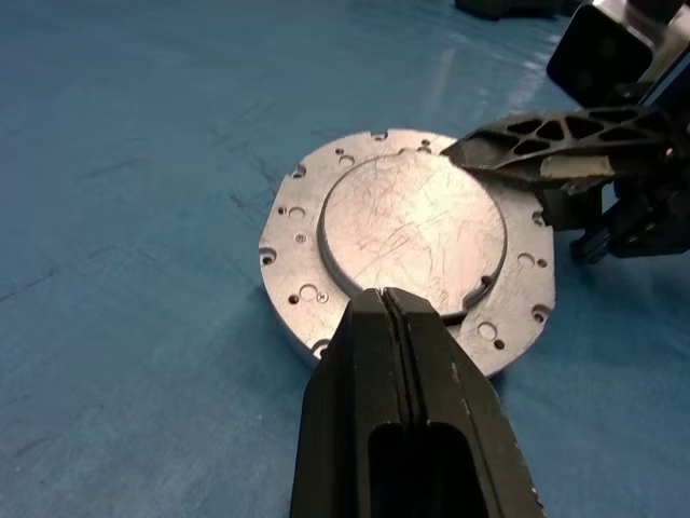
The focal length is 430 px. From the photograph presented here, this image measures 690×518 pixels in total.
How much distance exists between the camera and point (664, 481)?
0.438ft

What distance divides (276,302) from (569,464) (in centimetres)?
10.6

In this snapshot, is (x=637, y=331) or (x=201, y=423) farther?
(x=637, y=331)

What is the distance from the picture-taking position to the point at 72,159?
218 millimetres

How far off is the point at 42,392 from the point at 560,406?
6.62 inches

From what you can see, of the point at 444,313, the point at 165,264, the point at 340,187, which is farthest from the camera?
the point at 165,264

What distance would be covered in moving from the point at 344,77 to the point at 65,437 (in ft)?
1.102

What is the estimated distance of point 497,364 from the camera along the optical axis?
11.5 cm

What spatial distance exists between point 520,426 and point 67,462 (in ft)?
0.445

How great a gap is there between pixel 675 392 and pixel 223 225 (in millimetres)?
198

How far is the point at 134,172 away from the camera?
8.54 inches

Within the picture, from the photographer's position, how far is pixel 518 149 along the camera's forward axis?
0.483 feet

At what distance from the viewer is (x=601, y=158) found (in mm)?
145

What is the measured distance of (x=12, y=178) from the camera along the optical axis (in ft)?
0.650

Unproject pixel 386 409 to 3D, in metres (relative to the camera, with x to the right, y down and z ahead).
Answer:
(0.006, 0.021, 0.061)

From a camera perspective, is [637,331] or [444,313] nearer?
[444,313]

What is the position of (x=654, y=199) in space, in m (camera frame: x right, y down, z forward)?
(0.115, -0.023, 0.155)

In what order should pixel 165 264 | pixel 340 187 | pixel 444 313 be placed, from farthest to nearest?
pixel 165 264 > pixel 340 187 > pixel 444 313

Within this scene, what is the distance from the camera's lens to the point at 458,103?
364 millimetres

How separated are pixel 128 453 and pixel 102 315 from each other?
54mm

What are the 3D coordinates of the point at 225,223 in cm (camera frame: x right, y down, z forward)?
(-5.5, -1.7, 19.7)

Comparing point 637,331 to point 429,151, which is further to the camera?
point 637,331

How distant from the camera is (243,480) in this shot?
0.115 m
